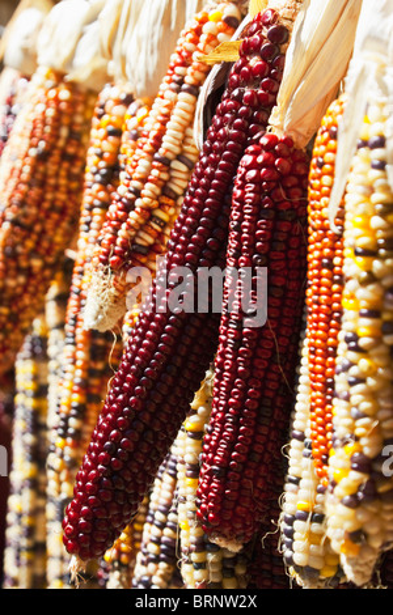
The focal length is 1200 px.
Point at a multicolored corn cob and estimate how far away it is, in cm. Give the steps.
Location: (169, 333)
Opposite edges: (91, 556), (275, 15)
Span in the image = √((275 - 91)² + (556 - 15)²) = 571 px
Physical span ≈ 20.0 cm
Distance from the camera = focal length × physical span / span in the image = 1200 × 20.0 / 571 = 42.0 cm
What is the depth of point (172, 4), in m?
0.493
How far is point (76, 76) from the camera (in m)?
0.538
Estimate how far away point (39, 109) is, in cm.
54.0
